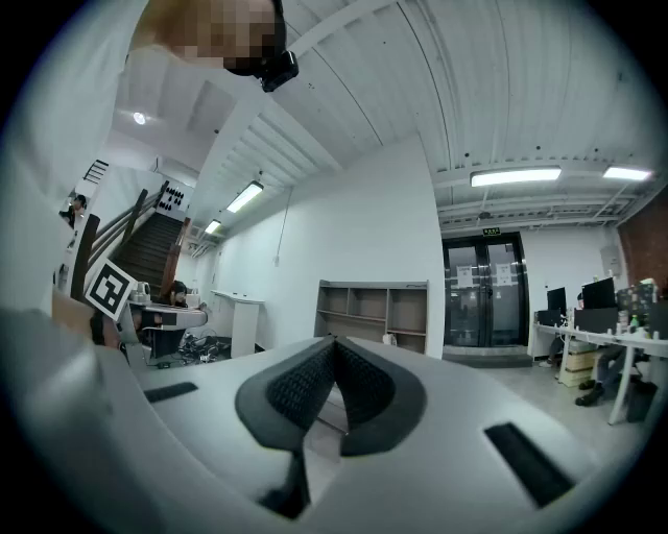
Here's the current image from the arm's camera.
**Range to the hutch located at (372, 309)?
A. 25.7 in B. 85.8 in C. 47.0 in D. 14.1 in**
C

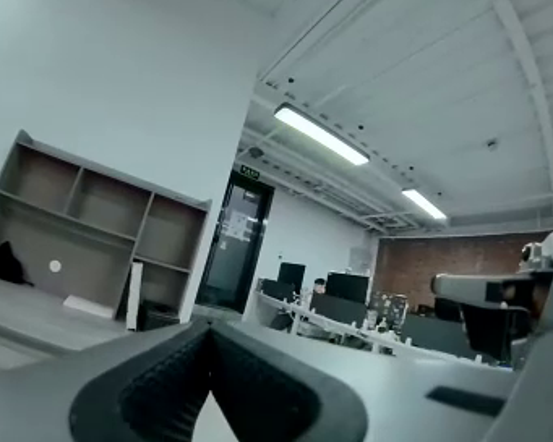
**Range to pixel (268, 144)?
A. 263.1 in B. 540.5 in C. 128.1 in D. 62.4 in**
C

